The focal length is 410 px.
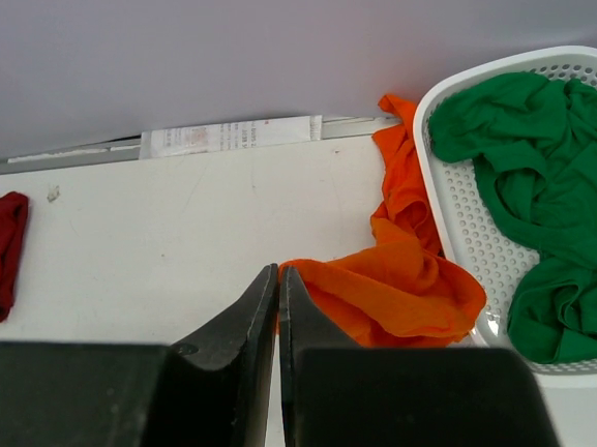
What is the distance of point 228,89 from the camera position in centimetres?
58.1

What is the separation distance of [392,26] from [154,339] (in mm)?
515

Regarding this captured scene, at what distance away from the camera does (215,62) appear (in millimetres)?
527

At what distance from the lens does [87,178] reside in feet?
2.31

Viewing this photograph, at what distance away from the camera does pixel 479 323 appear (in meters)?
0.44

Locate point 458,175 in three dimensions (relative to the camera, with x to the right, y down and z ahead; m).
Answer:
(0.205, -0.061, 0.519)

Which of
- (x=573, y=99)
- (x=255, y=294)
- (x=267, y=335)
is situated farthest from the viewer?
(x=573, y=99)

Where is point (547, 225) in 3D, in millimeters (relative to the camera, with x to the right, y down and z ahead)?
(279, 2, 450)

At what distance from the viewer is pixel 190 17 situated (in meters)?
0.46

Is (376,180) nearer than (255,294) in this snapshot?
No

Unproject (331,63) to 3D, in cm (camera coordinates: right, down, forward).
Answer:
(4.3, -20.4, 52.1)

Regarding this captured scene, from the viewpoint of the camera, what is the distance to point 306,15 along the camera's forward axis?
17.64 inches

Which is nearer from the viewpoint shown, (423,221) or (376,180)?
(423,221)

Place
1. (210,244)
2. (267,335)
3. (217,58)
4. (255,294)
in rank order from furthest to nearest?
(210,244)
(217,58)
(255,294)
(267,335)

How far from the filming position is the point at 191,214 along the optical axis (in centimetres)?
62.4

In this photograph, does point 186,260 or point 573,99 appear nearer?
point 573,99

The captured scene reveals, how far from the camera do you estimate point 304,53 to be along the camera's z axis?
50.4cm

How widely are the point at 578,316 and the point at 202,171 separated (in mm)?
529

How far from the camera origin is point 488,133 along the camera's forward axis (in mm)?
487

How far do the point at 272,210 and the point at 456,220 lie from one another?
250 mm

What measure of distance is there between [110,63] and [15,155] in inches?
15.99

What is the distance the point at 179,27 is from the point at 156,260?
1.079 feet

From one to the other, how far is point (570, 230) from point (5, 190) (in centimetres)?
89.7
